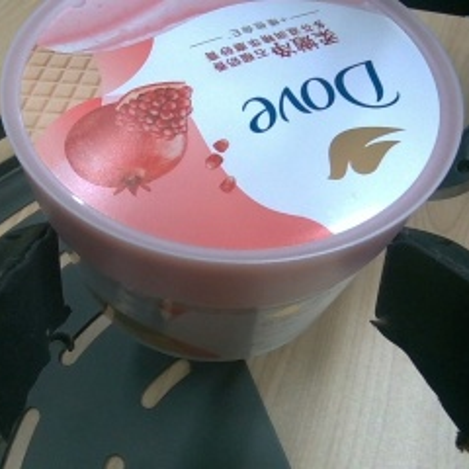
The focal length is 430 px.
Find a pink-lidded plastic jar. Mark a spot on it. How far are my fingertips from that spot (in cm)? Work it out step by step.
Where the fingertips would meet: at (217, 262), depth ≈ 11.4 cm
Pink-lidded plastic jar: at (235, 129), depth ≈ 7.4 cm
Ahead = object depth - fingertip depth = 7.4 - 11.4 = -4.0 cm
Right of the fingertips ≈ 0.0 cm
Down from the fingertips ≈ -2.6 cm
Total distance = √(ahead² + right² + down²) = √((-4.0)² + 0.0² + (-2.6)²) = 4.8 cm
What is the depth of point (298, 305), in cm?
8.3
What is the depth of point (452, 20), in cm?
30.2
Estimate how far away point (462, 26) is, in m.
0.297
